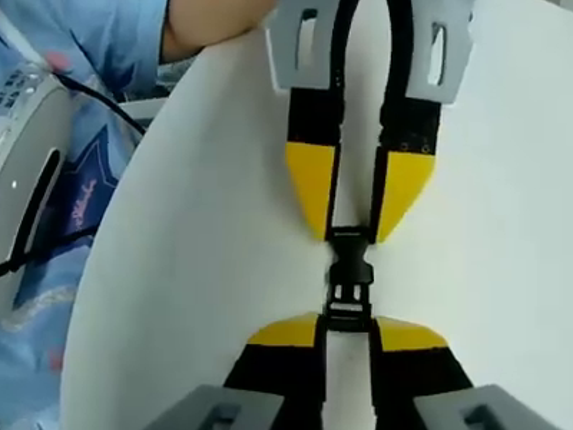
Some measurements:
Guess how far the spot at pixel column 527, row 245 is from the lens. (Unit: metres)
Roughly 0.128 m from the viewpoint.
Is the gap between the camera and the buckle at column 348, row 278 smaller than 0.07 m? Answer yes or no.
no
